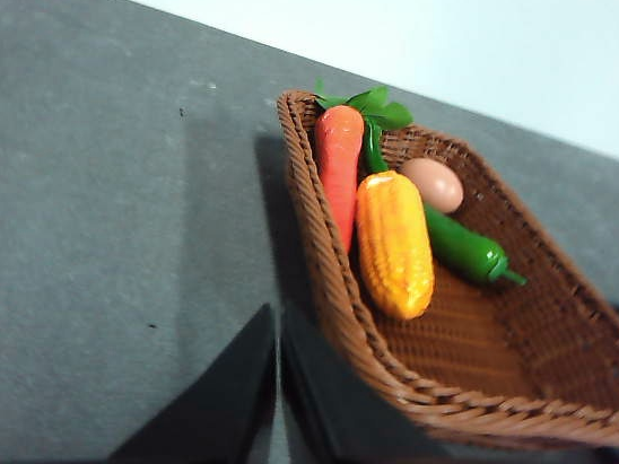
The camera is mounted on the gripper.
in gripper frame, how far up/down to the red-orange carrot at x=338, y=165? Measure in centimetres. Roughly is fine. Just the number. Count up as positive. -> -4
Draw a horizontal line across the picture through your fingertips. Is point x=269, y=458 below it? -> Yes.
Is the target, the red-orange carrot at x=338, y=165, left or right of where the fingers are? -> right
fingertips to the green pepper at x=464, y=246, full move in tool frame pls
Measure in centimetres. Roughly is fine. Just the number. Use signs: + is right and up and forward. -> [13, -9, 23]
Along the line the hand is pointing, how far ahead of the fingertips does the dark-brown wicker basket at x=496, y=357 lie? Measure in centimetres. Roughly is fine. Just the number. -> 16
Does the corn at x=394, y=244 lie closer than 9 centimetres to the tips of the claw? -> No.
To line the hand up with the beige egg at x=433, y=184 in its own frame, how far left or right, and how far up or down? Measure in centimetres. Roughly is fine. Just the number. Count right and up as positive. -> [13, -7]
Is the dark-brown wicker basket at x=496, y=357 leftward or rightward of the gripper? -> right
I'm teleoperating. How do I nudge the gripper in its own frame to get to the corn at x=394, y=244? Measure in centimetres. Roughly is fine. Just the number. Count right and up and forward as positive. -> [7, -6, 17]
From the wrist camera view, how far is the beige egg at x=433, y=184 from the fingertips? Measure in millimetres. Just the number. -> 333
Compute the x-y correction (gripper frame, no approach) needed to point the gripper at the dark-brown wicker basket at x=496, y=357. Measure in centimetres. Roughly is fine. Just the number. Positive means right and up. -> [14, -14]
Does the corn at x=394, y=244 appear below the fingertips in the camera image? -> No.
